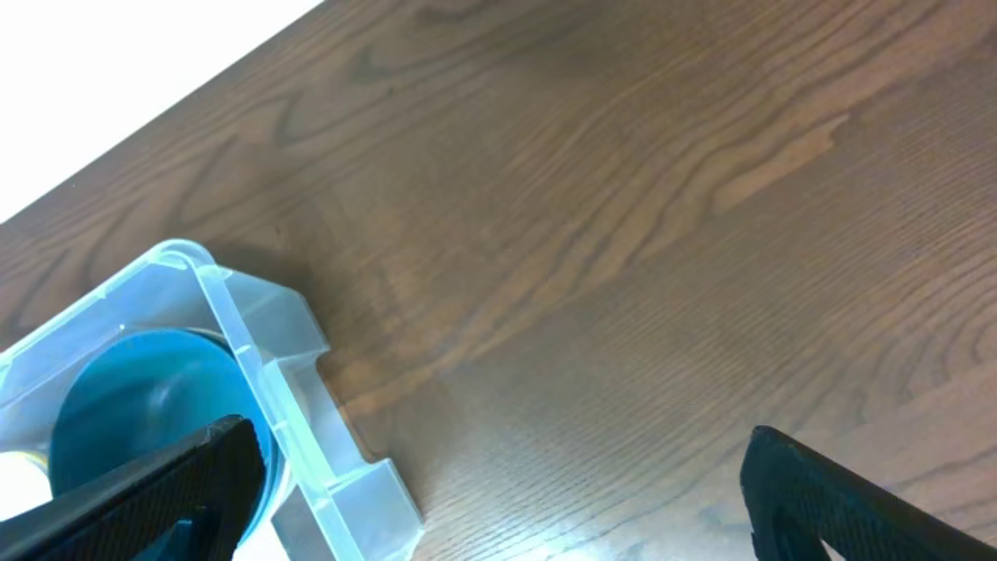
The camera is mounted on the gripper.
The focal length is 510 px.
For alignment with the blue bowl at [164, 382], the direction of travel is left.
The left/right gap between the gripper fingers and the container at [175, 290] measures eight inches to the left.
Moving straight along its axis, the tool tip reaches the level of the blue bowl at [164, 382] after ten inches.
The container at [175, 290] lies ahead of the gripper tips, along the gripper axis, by nine inches.
